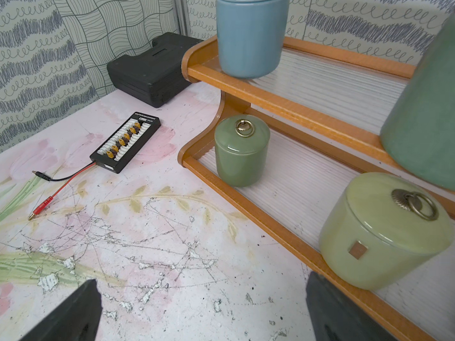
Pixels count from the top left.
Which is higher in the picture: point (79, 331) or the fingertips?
the fingertips
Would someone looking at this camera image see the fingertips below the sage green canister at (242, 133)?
yes
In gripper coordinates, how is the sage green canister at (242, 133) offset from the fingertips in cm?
5 to the right, then 0 up, then 20 forward
